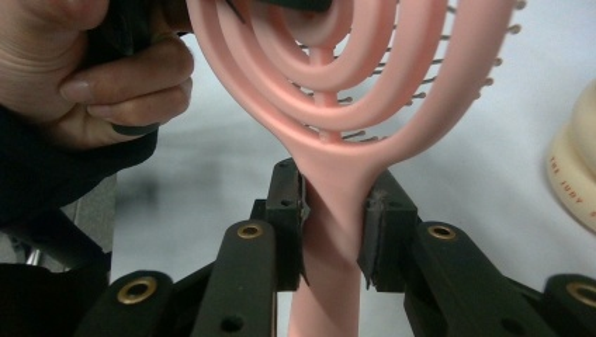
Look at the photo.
| point (231, 134) minus the hairbrush @ (331, 174) depth | 21.3 centimetres |
| point (18, 52) minus point (366, 194) depth | 3.6 centimetres |
| point (516, 42) minus point (33, 156) depth | 11.2 centimetres |
| point (239, 211) minus point (498, 18) depth | 19.2 centimetres |
